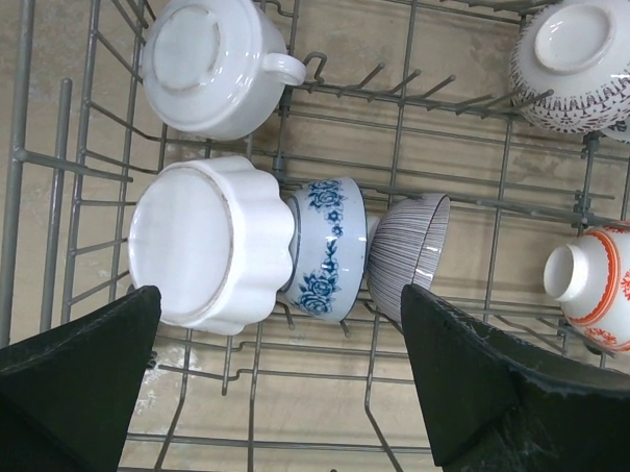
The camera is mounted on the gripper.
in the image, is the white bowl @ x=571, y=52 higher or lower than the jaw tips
higher
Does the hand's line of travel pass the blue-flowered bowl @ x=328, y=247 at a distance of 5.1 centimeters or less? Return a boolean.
false
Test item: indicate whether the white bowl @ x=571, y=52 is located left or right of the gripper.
right
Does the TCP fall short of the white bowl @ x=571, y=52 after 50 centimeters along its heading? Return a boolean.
false
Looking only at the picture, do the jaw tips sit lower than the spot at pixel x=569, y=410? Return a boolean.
false
